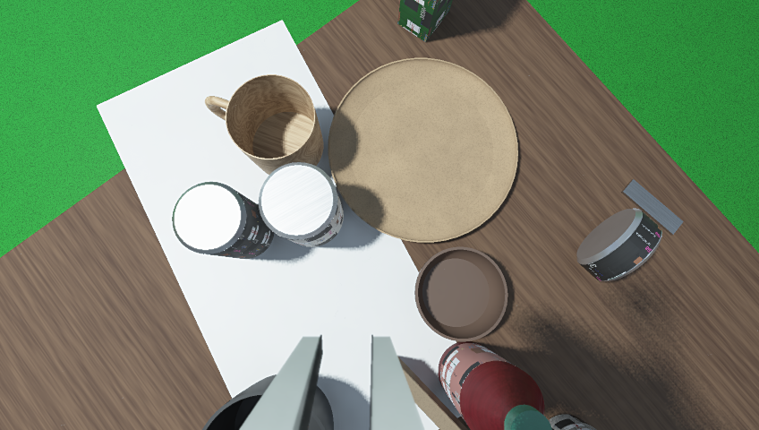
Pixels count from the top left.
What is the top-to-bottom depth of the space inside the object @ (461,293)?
2.9 cm.
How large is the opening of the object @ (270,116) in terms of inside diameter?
8.7 cm.
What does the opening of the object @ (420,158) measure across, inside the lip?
22.5 cm.
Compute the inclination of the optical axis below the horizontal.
82 degrees.
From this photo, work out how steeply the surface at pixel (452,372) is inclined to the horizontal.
90 degrees.
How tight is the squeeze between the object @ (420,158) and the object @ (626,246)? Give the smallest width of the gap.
10.3 cm.
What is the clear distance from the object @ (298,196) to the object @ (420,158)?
0.4 cm.
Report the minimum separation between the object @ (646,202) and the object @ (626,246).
4.1 cm.
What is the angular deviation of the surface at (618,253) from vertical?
57 degrees.
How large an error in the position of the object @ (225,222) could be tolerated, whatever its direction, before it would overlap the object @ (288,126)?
3.7 cm.
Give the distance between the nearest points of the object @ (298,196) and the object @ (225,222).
0.9 cm.
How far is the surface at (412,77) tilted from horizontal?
16 degrees.
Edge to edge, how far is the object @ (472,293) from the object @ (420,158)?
1.2 cm.
